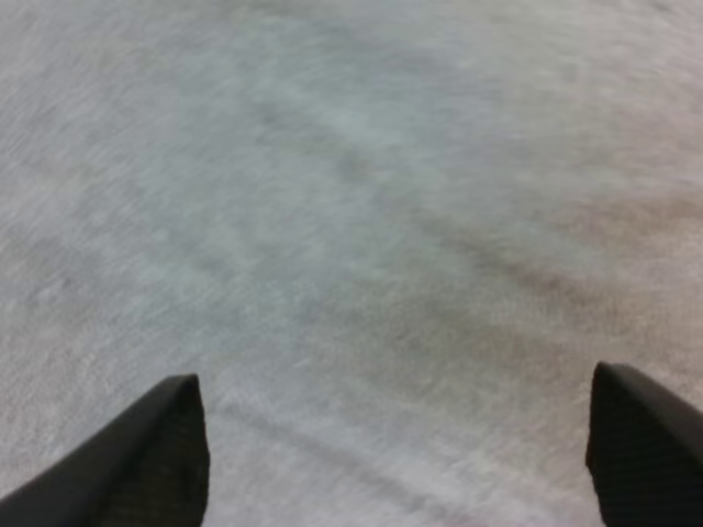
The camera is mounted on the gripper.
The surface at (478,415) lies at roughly 30.6 centimetres from the camera.
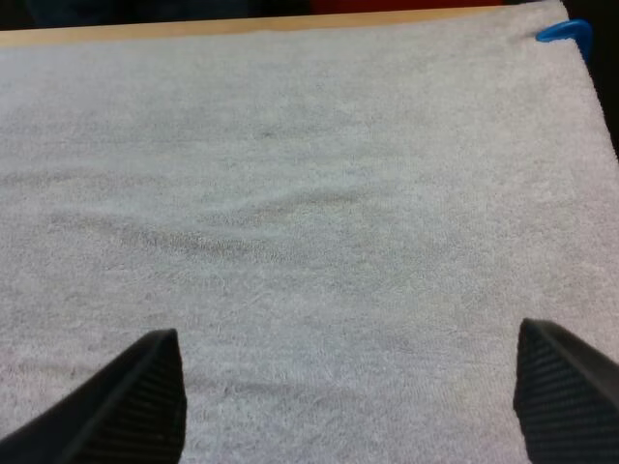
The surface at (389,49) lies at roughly 63.0 centimetres from the camera.
